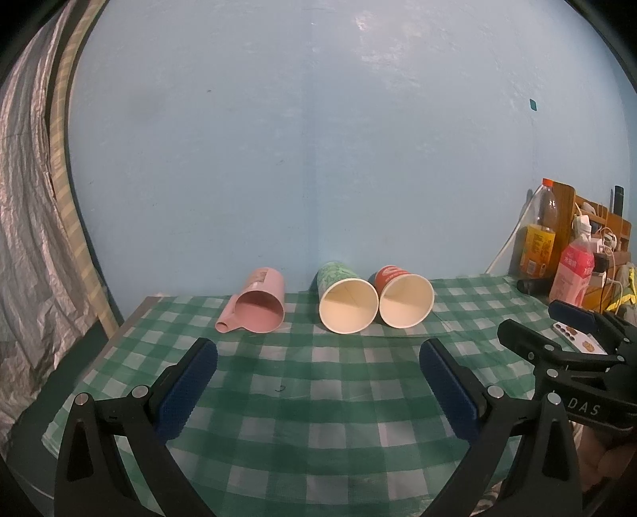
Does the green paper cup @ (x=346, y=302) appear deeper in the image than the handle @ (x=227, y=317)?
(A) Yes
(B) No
A
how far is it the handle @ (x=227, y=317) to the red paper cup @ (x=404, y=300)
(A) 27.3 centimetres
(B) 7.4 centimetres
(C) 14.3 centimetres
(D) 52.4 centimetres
A
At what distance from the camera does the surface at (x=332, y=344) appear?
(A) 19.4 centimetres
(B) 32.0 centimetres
B
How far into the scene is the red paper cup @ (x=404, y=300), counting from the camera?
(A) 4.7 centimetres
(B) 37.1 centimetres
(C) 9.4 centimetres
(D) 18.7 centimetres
B
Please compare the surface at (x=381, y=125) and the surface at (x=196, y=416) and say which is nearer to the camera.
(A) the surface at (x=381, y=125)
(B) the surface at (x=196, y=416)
B
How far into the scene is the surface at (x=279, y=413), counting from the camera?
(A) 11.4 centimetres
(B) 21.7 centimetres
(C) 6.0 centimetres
B
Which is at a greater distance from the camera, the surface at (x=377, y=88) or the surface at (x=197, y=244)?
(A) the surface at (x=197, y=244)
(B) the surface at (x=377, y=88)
A
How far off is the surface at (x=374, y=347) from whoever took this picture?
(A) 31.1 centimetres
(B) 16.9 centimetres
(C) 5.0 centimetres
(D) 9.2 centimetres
A
